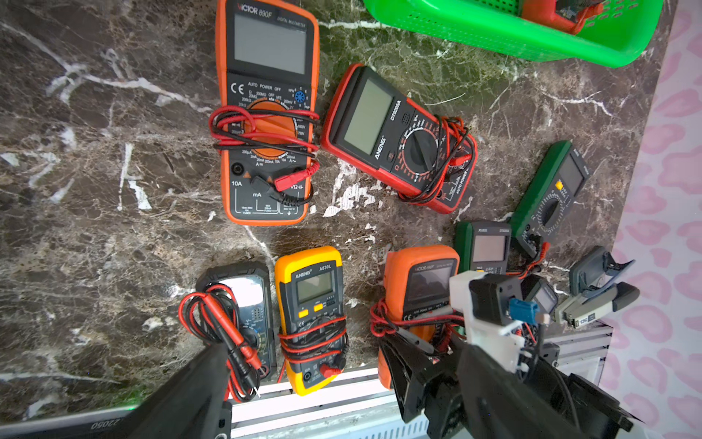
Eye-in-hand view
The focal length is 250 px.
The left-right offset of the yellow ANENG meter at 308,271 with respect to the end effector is three centimetres left.
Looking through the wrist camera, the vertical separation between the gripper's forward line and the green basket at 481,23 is thirteen centimetres up.
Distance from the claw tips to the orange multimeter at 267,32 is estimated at twenty-two centimetres.
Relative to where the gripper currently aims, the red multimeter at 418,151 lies eight centimetres right and three centimetres up.
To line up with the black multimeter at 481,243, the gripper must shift right.
